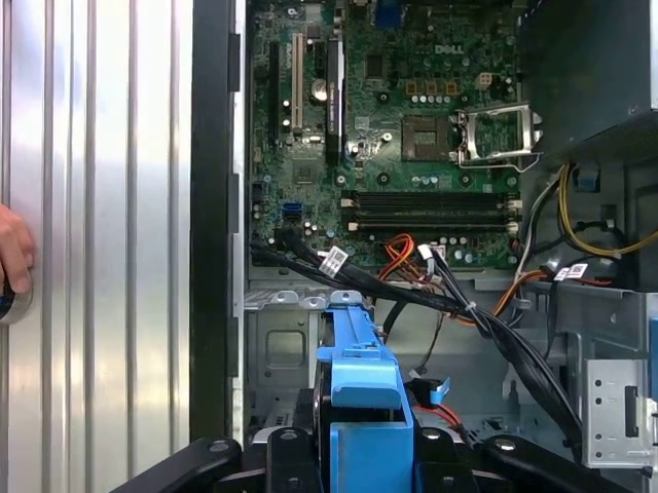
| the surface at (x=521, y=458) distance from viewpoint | 4.0 in |
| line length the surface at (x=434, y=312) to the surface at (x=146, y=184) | 11.8 in |
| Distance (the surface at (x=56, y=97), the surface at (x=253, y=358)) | 12.3 in |
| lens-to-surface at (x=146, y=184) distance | 15.2 in |
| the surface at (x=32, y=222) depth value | 15.1 in |
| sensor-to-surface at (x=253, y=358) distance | 14.9 in |
